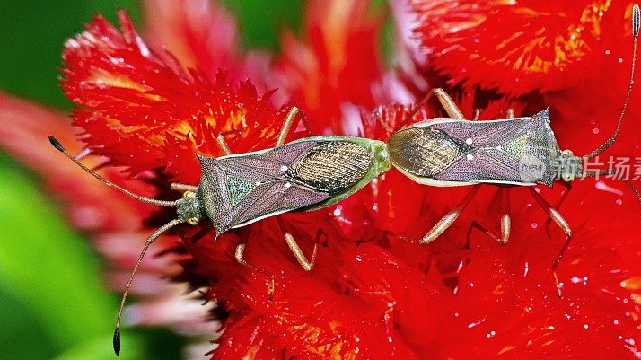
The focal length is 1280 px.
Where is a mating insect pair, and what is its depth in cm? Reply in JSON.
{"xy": [373, 158], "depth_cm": 5.7}
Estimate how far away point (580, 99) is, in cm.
5.7
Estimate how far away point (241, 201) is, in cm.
5.7
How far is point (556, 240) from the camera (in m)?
0.05
